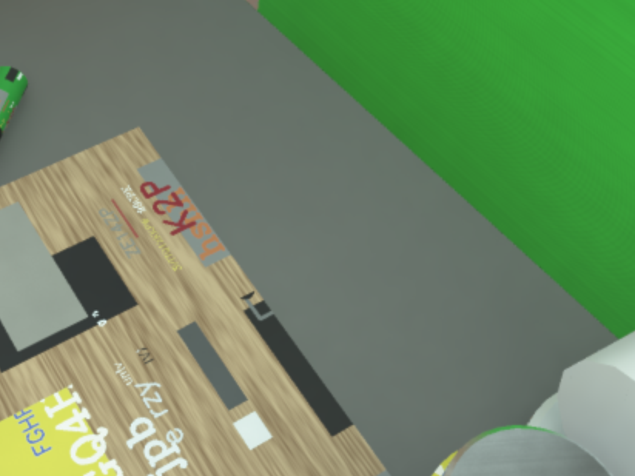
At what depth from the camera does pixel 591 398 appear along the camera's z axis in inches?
16.26

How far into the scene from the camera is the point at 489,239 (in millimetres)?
593

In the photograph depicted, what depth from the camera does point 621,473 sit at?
41.6 centimetres

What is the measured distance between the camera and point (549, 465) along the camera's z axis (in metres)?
0.359

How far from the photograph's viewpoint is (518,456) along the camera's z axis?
0.360 meters
